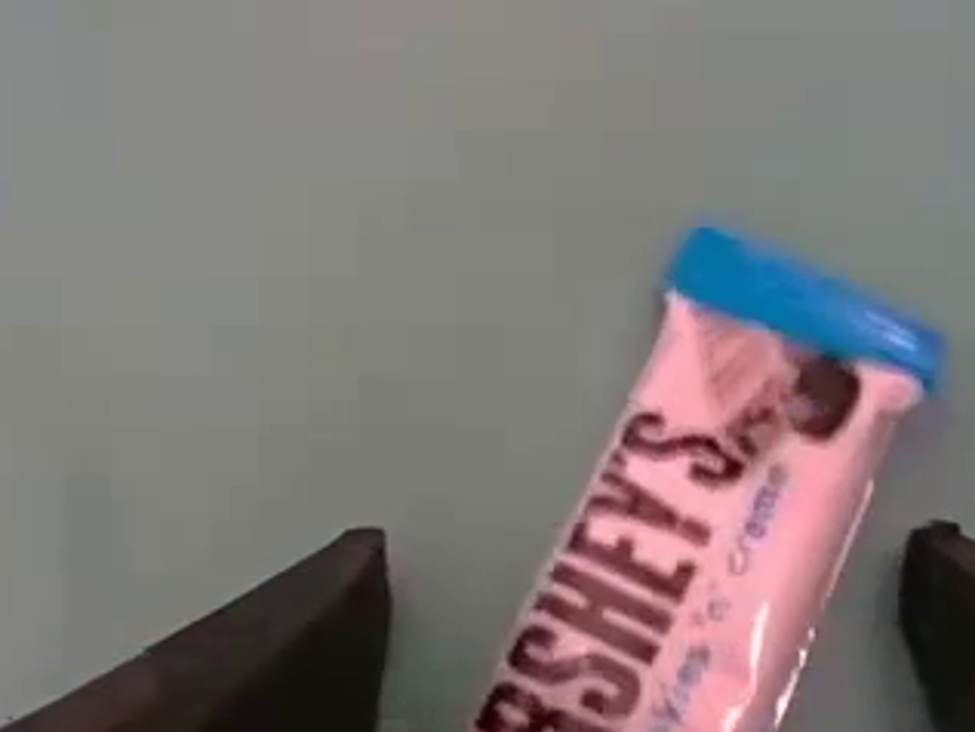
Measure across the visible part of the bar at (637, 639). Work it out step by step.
True span ≈ 2.8 cm
Opposite edges: (537, 587), (782, 716)
Apparent span = √((782 - 537)² + (716 - 587)²) = 277 px
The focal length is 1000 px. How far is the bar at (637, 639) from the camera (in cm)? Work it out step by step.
Depth = focal length · true span / apparent span = 1000 · 2.8 / 277 = 10.1 cm
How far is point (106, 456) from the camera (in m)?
0.113
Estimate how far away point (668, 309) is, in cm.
11.2
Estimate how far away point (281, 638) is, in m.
0.077
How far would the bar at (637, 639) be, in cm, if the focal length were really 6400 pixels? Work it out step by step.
Depth = focal length · true span / apparent span = 6400 · 2.8 / 277 = 64.7 cm
